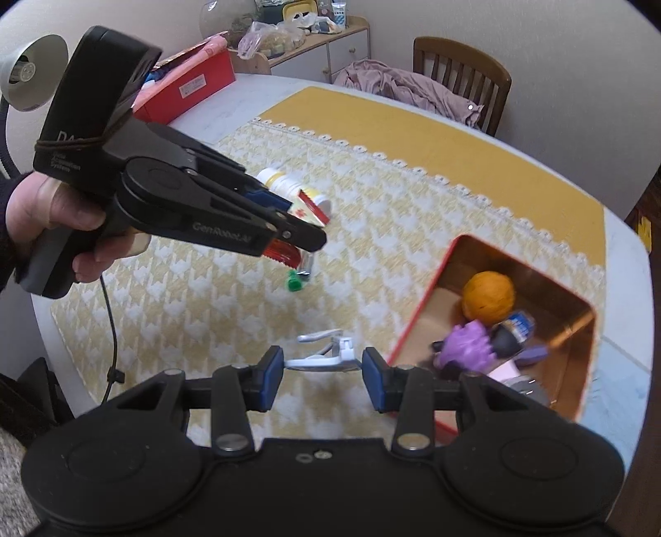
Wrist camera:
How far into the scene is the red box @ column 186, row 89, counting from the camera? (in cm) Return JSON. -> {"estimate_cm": 60.5}
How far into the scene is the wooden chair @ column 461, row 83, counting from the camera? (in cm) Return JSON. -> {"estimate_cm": 89.0}
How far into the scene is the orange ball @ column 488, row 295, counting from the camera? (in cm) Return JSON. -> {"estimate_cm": 25.9}
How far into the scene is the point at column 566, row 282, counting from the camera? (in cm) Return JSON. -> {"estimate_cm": 31.5}
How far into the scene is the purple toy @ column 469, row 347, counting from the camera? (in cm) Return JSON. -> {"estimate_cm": 23.8}
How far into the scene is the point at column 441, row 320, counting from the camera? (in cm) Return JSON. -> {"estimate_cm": 30.6}
